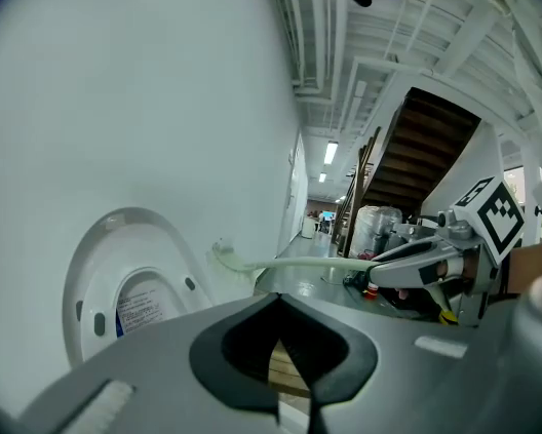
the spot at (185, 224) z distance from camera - 0.5 m
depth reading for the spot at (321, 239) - 4.1 m
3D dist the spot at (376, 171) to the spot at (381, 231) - 1.0 m
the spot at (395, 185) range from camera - 2.3 m
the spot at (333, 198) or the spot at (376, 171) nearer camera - The spot at (376, 171)
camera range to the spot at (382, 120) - 1.8 m
